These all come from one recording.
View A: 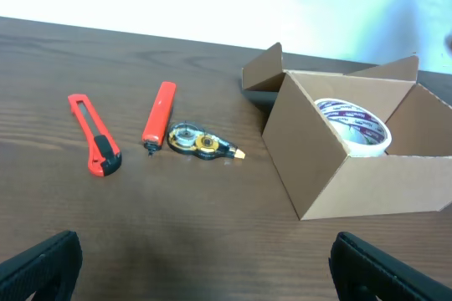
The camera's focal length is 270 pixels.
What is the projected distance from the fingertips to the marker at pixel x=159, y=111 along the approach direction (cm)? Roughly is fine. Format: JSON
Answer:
{"value_cm": 24}
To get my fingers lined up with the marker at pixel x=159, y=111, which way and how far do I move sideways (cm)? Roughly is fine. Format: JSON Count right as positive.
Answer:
{"right_cm": -5}
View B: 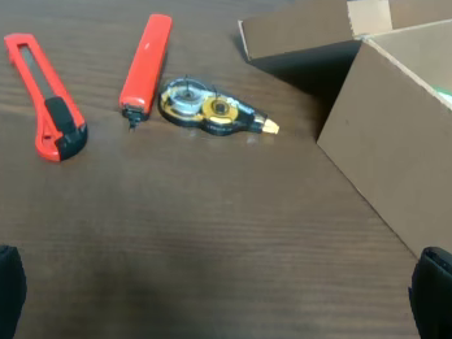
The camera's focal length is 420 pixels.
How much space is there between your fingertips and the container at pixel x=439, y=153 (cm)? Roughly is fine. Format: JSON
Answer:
{"value_cm": 19}
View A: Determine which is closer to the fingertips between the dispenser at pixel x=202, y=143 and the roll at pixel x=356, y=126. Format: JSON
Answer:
{"value": "dispenser"}
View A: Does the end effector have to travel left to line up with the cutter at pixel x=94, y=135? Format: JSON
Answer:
{"value": true}
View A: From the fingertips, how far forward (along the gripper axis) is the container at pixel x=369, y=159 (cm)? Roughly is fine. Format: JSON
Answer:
{"value_cm": 13}
